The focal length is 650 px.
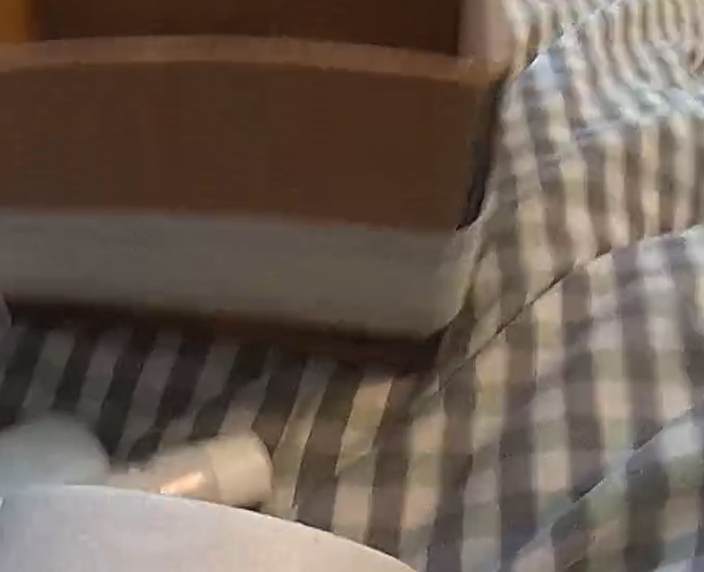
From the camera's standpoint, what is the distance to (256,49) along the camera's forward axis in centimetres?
11.3

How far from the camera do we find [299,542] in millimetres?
78

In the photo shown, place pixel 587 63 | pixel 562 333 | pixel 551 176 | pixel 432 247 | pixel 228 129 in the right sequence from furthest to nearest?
pixel 587 63, pixel 551 176, pixel 562 333, pixel 432 247, pixel 228 129

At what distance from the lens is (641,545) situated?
0.406ft

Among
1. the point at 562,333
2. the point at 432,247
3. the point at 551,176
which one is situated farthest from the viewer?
the point at 551,176

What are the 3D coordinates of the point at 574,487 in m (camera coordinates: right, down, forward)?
(0.054, 0.044, 0.142)

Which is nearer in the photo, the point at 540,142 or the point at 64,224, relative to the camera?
the point at 64,224

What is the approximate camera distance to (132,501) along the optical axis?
0.07 m

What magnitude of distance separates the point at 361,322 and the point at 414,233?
42mm

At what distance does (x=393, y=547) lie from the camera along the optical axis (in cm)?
15.3

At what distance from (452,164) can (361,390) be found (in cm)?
8.8

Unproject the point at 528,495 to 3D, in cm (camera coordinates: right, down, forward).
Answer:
(4.4, 4.7, 14.6)

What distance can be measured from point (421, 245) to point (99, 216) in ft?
0.25

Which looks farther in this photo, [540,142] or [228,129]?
[540,142]

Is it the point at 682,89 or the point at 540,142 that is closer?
the point at 540,142

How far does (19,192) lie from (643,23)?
1.213 ft

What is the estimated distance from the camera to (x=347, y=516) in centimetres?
15.6

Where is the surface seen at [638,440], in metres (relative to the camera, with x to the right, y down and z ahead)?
(0.074, 0.034, 0.151)

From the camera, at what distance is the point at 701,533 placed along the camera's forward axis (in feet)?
0.38

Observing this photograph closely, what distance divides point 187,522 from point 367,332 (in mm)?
111

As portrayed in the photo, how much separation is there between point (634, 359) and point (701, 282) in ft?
0.13

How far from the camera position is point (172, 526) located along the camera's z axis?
0.07 metres

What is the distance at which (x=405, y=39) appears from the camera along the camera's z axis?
298mm
